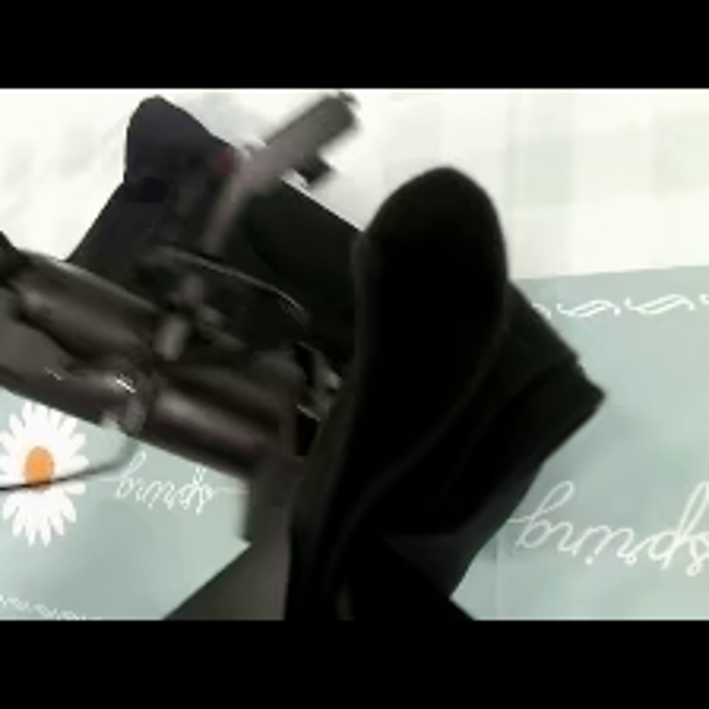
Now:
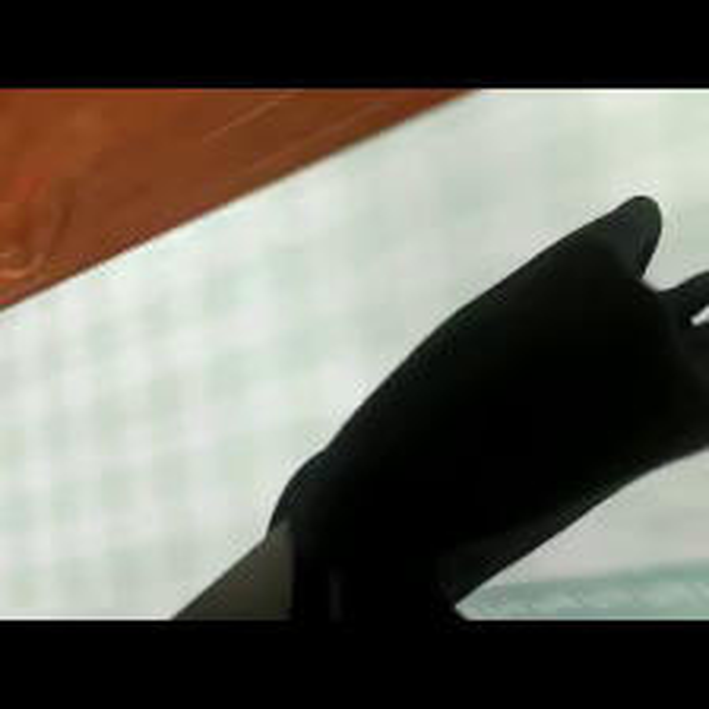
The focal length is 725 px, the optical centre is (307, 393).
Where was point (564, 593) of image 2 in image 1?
out of view
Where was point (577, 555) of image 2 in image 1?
out of view
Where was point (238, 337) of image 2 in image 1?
out of view
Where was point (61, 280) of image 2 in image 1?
out of view
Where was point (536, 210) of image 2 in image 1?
out of view
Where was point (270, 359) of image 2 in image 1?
out of view
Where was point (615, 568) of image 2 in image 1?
out of view
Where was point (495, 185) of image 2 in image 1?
out of view
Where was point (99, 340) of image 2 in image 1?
out of view
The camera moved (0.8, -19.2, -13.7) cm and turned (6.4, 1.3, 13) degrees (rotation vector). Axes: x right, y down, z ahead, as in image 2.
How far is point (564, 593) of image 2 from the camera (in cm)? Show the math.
Match in image 1: out of view, so can't triangulate
Estimated depth ≈ 50.3 cm
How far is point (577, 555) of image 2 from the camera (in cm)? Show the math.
Match in image 1: out of view, so can't triangulate
Estimated depth ≈ 50.0 cm
